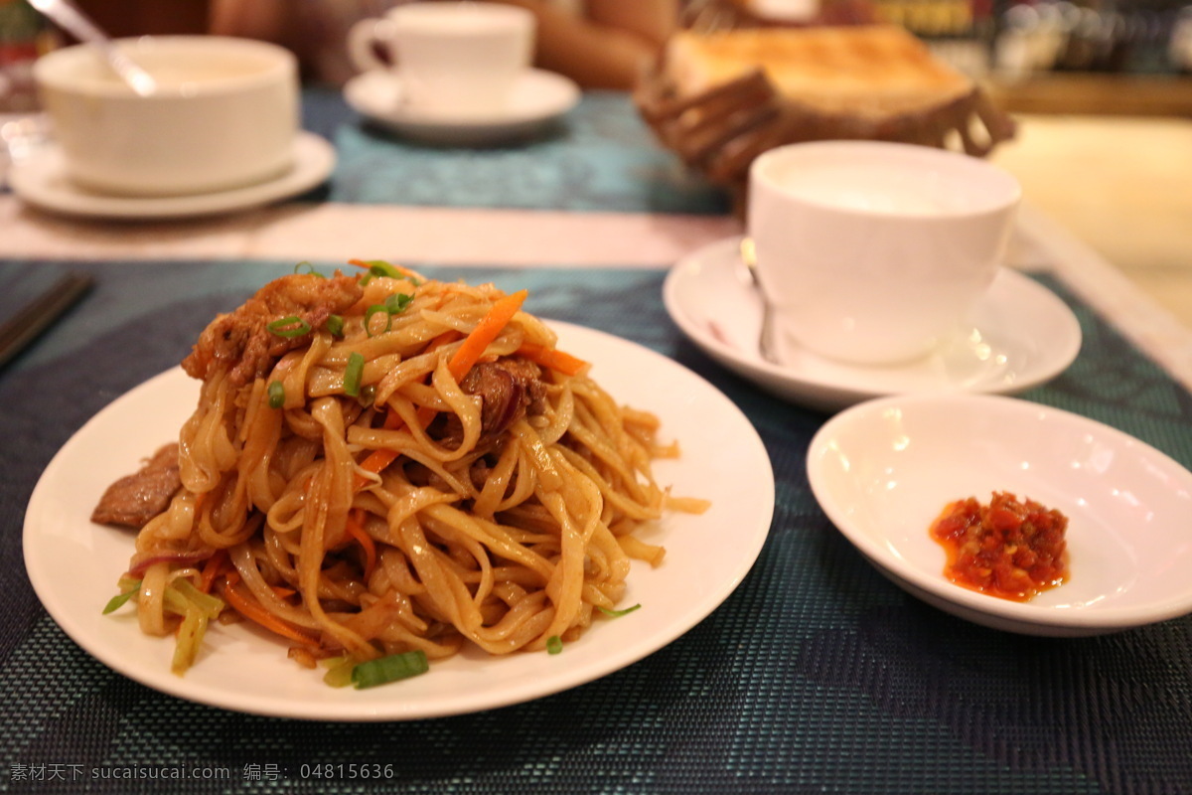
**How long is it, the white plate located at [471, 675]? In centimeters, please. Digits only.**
21.0

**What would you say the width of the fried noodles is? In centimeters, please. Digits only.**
15.0

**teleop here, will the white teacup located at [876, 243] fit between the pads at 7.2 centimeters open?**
No

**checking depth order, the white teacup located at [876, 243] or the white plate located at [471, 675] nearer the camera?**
white plate

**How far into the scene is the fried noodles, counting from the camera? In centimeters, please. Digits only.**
35.2

